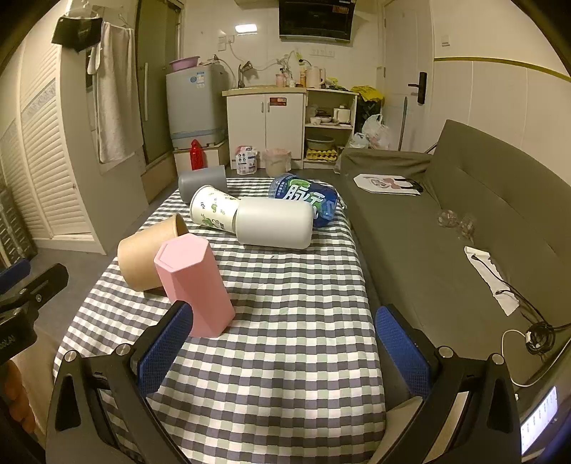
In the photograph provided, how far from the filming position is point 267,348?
199mm

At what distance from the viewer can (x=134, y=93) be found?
100.2 cm

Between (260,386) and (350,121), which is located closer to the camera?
(260,386)

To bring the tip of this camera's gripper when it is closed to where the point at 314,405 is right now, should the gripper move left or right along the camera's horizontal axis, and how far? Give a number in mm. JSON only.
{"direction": "right", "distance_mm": 24}

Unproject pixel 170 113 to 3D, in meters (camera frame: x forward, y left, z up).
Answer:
(1.577, 1.063, 1.157)

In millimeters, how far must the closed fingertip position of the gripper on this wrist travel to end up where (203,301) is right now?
92

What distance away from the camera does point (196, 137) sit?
1.75 m

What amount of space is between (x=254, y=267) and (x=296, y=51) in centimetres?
238.8

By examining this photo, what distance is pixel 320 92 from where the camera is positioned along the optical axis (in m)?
1.79

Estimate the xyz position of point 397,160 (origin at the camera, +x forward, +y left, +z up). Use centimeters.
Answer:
(107.7, -63.4, 44.7)

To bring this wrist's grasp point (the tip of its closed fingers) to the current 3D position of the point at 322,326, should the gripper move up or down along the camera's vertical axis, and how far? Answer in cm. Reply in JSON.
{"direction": "down", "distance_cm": 5.5}

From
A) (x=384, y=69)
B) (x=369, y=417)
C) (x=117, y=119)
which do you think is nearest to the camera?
(x=369, y=417)

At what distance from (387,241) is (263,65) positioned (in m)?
2.17

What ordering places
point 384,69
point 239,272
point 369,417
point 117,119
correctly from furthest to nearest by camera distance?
point 384,69, point 117,119, point 239,272, point 369,417

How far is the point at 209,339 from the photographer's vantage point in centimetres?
20.3

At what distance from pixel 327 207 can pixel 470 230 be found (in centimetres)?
76.0

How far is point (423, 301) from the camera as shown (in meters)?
0.48

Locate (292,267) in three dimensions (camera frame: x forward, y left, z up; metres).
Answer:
(0.290, -0.009, -0.037)

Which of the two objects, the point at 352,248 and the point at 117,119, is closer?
the point at 352,248

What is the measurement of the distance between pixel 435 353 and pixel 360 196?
3.118ft

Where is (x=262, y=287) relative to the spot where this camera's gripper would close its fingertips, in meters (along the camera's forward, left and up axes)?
(0.136, 0.029, -0.023)

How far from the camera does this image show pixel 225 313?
0.685ft

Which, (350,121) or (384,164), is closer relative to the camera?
(384,164)

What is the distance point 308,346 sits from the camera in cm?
20.0

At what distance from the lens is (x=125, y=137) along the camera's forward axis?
3.348ft

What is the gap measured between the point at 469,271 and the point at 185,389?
2.659 feet

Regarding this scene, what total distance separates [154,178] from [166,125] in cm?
56.7
